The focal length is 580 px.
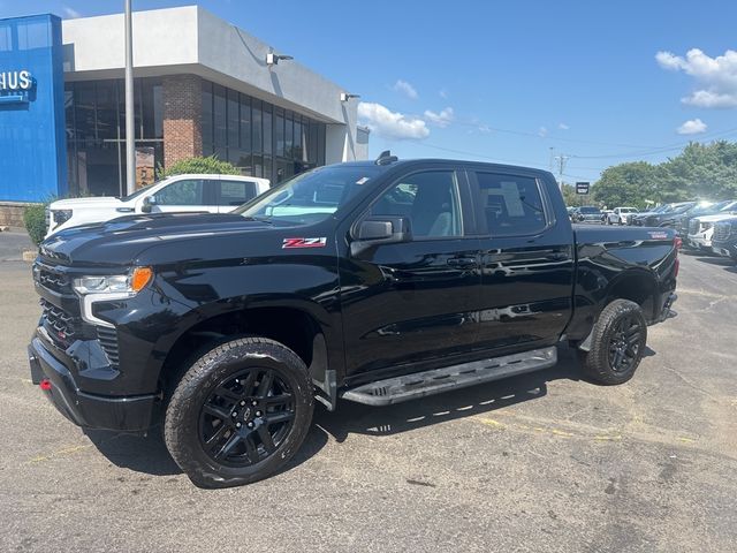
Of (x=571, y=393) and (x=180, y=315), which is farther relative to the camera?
(x=571, y=393)

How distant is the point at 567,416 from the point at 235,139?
21590 millimetres

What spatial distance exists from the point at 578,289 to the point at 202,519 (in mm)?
3506

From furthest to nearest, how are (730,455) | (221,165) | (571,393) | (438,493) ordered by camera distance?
(221,165) > (571,393) > (730,455) > (438,493)

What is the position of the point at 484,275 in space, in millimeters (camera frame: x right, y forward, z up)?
(853, 4281, 4)

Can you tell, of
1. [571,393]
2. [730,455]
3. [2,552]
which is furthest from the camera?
[571,393]

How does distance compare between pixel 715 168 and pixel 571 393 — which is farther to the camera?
pixel 715 168

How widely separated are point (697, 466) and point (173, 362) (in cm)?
346

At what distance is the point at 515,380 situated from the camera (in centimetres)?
555

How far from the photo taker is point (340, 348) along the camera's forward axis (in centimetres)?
365

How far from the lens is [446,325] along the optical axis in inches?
162

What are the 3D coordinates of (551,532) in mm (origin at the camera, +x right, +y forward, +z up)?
(958, 3051, -1345)

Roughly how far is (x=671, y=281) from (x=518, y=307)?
2334mm

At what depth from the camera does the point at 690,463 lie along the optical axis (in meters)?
3.91

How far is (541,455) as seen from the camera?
3.96 meters

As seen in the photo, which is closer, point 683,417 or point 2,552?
point 2,552

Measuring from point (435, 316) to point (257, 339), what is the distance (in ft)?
4.23

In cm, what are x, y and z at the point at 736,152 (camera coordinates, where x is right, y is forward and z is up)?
(4010, 6334, 1349)

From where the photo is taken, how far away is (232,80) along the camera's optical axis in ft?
68.7

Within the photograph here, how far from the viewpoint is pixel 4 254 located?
1381 centimetres

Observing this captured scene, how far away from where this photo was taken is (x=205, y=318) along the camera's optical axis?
3.19 m

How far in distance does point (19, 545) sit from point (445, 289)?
281 centimetres

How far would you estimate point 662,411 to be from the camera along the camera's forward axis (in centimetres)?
486
